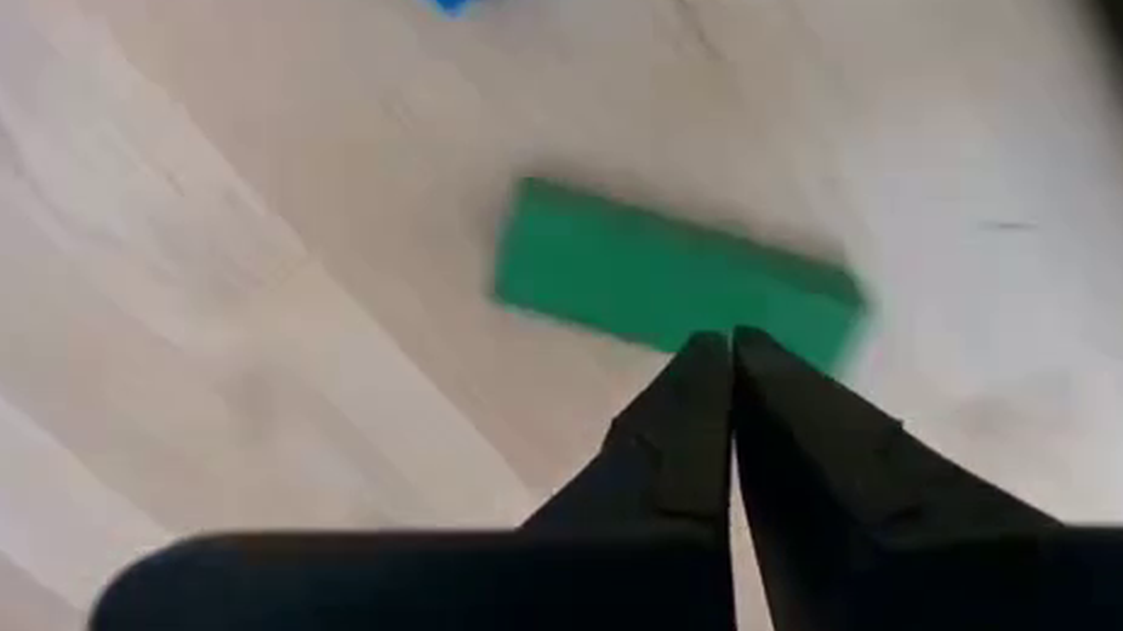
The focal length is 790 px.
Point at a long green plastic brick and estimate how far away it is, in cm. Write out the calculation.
Pixel: (610, 265)
Edge pixels: (506, 236), (850, 338)
Apparent size = sqrt((850 - 506)^2 + (338 - 236)^2) = 359 px
Real size ≈ 7.3 cm
Distance from the camera = focal length * real size / apparent size = 790 * 7.3 / 359 = 16.1 cm
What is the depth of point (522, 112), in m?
0.153
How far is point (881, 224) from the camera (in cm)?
15.9
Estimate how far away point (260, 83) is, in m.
0.153
